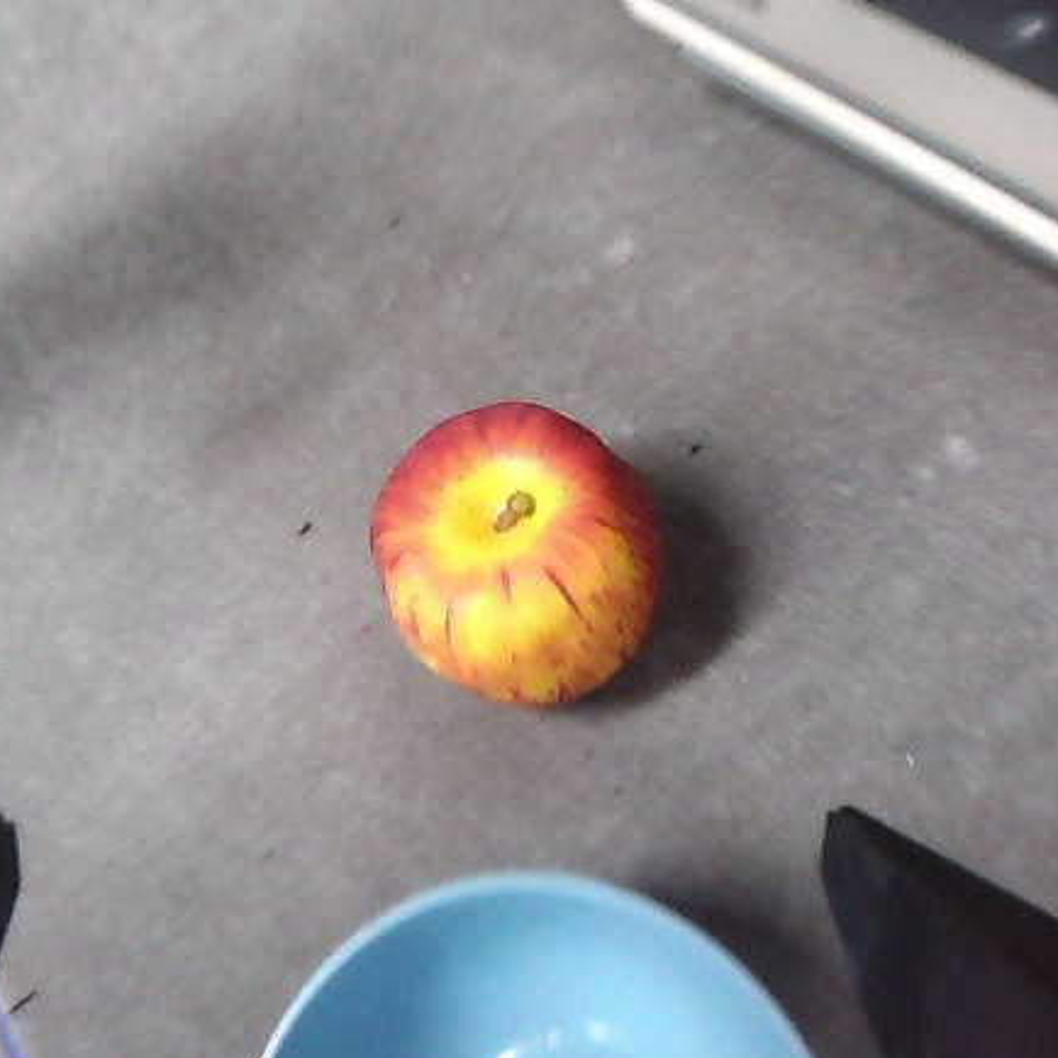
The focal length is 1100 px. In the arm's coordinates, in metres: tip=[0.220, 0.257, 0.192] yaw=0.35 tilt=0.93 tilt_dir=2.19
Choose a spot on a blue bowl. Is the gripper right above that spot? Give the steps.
Blue bowl: pixel (544, 1037)
Spot straight below the gripper: (644, 1031)
Gap right in the image ≈ -0.025 m
Gap up in the image ≈ 0.001 m
Image right, in the arm's axes = (cos(yaw), sin(yaw)) = (cos(0.35), sin(0.35)) = (0.939, 0.343)
Image up, in the arm's axes = (-sin(yaw), cos(yaw)) = (-0.343, 0.939)
Move = gap right · image right + gap up · image up = -0.025 · (0.939, 0.343) + 0.001 · (-0.343, 0.939) = (-0.024, -0.008) m
New position = tip + move = (0.220, 0.257) + (-0.024, -0.008) = (0.196, 0.249) m
Distance to move = √((-0.024)² + (-0.008)²) = 0.025 m
Lined up (within 0.02 m)? 0.025 ≥ 0.02, so no
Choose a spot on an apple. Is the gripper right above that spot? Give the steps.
Apple: pixel (515, 554)
Spot straight below the gripper: (644, 1031)
Gap right in the image ≈ -0.013 m
Gap up in the image ≈ 0.096 m
Image right, in the arm's axes = (cos(yaw), sin(yaw)) = (cos(0.35), sin(0.35)) = (0.939, 0.343)
Image up, in the arm's axes = (-sin(yaw), cos(yaw)) = (-0.343, 0.939)
Move = gap right · image right + gap up · image up = -0.013 · (0.939, 0.343) + 0.096 · (-0.343, 0.939) = (-0.045, 0.086) m
New position = tip + move = (0.220, 0.257) + (-0.045, 0.086) = (0.175, 0.343) m
Distance to move = √((-0.045)² + 0.086²) = 0.097 m
Lined up (within 0.02 m)? 0.097 ≥ 0.02, so no
